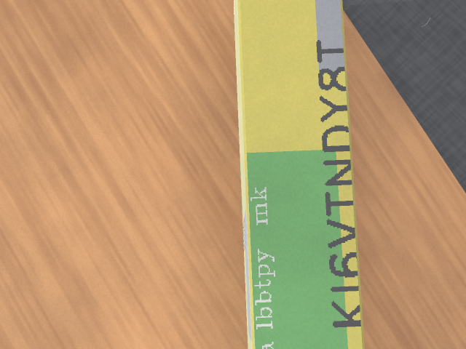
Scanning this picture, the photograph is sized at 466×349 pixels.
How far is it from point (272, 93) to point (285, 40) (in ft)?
0.060

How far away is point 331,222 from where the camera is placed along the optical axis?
0.778 ft

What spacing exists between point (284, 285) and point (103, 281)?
11.7 centimetres

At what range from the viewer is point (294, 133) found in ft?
0.792

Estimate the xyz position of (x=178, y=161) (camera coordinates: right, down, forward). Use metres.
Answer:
(-0.024, -0.006, 0.333)

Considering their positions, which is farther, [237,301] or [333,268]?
[237,301]

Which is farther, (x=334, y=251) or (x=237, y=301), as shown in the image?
(x=237, y=301)

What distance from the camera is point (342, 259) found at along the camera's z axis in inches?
9.28

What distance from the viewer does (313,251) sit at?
0.236m

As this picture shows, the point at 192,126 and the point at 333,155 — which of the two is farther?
the point at 192,126

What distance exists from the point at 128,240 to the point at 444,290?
0.138 meters

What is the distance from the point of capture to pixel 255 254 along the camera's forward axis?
0.236m

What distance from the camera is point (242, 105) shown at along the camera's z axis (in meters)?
0.243

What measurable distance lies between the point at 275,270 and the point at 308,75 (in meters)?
0.064

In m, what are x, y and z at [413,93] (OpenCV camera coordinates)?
(0.081, -0.036, 0.339)

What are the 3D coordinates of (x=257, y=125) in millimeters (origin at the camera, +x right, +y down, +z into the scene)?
(8, -16, 242)

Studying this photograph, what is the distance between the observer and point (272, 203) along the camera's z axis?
238 mm

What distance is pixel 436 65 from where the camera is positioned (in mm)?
341

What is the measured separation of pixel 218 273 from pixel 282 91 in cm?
11.0

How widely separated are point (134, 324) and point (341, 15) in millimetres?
159

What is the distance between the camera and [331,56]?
24.5 centimetres
